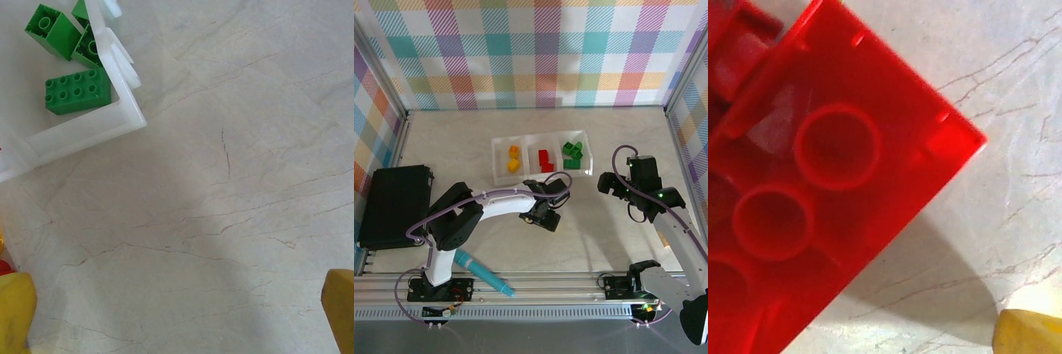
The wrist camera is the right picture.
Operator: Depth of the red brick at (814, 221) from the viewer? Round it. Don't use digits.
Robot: six centimetres
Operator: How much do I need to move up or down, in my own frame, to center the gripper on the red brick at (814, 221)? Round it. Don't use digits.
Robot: four centimetres up
